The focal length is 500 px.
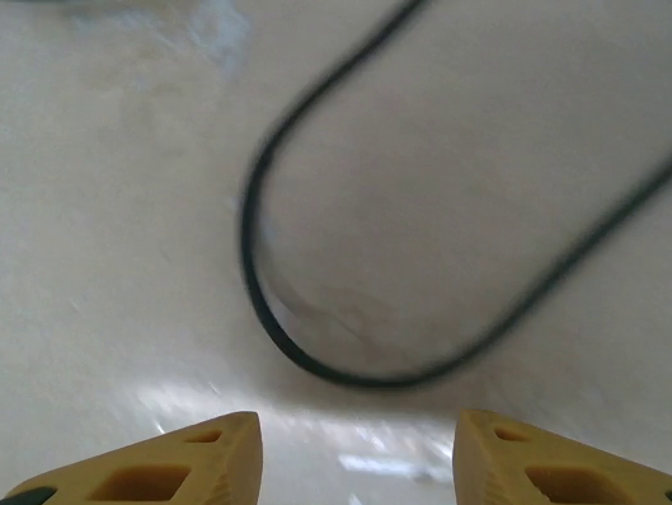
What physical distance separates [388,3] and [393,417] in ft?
0.295

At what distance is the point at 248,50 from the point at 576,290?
87 millimetres

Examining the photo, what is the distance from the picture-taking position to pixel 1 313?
125mm

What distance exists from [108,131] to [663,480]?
0.401 ft

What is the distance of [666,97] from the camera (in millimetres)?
96

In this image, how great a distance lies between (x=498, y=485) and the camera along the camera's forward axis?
0.221 feet

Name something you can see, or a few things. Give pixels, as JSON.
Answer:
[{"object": "loose black cable", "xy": [358, 382]}]

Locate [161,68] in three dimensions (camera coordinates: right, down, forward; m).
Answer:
(-0.038, -0.040, 0.111)

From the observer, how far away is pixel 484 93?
10.2 cm

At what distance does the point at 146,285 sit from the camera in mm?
119

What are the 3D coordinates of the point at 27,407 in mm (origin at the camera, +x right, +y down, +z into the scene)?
(-78, 39, 129)

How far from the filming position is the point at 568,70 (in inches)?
3.88

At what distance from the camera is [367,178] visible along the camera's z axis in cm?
10.8

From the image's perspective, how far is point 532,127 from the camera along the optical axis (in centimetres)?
10.1

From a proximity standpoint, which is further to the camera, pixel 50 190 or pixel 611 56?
pixel 50 190

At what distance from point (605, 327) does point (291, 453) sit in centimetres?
7.7
